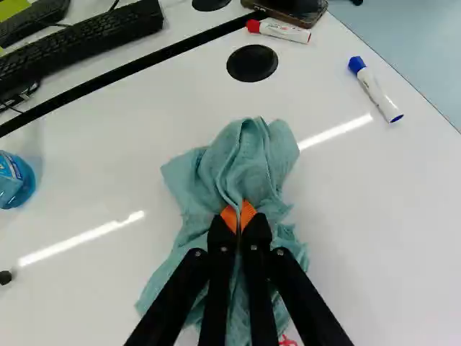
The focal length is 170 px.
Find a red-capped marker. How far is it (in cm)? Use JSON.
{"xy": [285, 32], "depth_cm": 29.8}
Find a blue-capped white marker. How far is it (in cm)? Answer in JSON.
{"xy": [391, 112], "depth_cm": 22.8}
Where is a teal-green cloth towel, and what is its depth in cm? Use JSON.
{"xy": [247, 163], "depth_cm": 14.3}
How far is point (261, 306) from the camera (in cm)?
9.0
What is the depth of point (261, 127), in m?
0.157
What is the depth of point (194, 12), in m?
0.362
